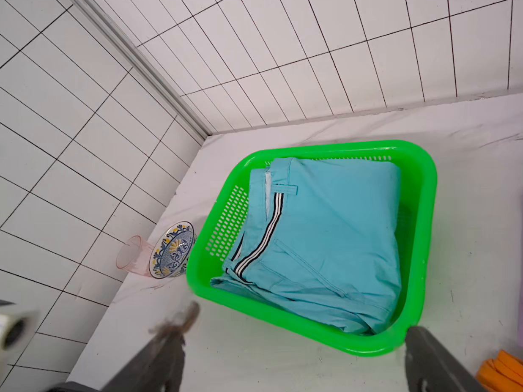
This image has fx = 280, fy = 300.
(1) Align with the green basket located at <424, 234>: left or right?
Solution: Easy: right.
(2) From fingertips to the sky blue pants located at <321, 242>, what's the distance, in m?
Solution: Close to 0.322 metres.
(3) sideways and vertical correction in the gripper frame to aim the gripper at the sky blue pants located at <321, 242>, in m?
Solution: The gripper should go 0.032 metres right and 0.173 metres down.
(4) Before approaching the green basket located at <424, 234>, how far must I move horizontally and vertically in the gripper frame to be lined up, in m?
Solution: To center the green basket located at <424, 234> on the tool axis, the gripper moves 0.142 metres right and 0.106 metres down.
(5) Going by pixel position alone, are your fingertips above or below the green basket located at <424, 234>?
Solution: In the picture, the fingertips are below the green basket located at <424, 234>.
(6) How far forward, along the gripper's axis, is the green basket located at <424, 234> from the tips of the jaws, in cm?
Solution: 19.9 centimetres forward.
